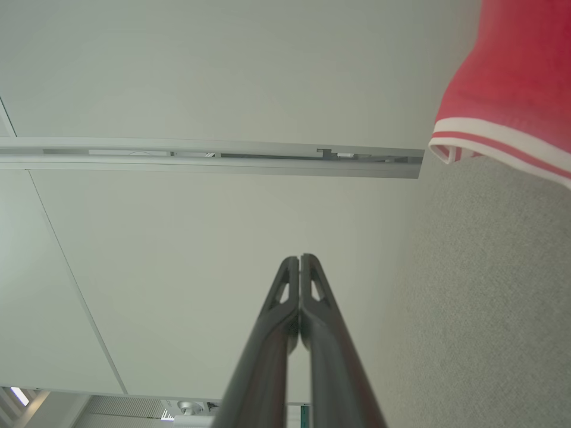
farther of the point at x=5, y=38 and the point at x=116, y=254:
the point at x=116, y=254
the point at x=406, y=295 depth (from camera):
16.1 inches
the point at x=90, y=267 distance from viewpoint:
36.8 inches
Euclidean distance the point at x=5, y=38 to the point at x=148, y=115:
13.9 inches
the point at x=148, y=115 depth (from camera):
28.4 inches
